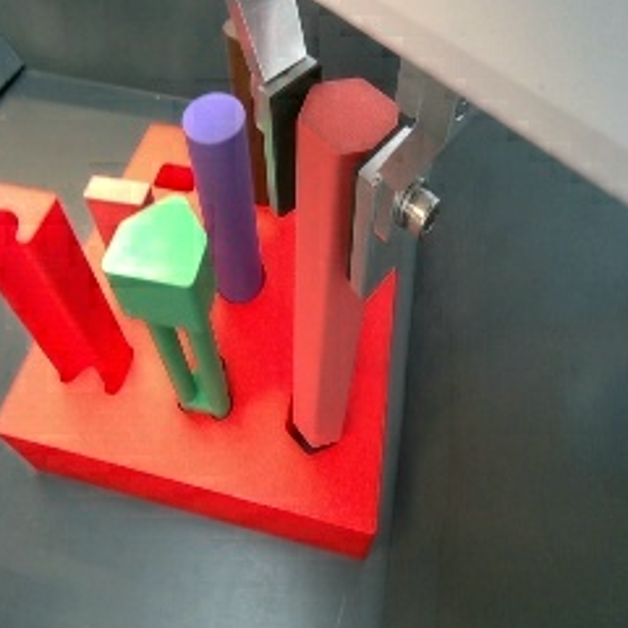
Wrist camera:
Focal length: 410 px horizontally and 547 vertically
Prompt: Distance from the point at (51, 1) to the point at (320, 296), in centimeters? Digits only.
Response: 48

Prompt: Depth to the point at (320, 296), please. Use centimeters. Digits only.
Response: 16

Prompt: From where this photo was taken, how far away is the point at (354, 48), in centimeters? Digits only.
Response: 40

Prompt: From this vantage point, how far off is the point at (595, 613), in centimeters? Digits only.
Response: 16

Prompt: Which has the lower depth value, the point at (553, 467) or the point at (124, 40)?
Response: point at (553, 467)

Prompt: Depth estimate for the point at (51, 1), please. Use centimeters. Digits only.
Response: 44

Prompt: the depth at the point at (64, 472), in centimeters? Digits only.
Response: 27

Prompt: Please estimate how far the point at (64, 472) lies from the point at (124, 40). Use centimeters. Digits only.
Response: 36

